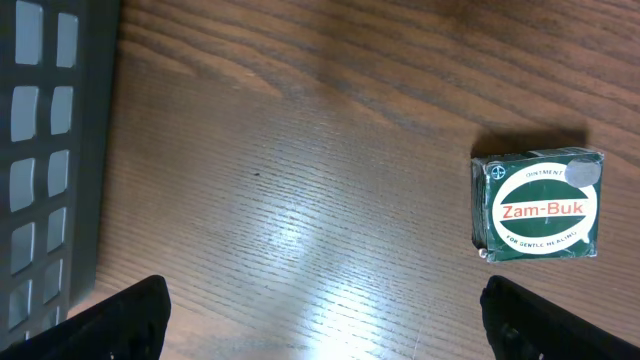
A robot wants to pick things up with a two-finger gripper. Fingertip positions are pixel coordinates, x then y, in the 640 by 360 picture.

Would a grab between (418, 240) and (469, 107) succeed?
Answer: No

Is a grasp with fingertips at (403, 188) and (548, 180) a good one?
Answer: No

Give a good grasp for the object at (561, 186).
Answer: [[494, 133], [501, 266]]

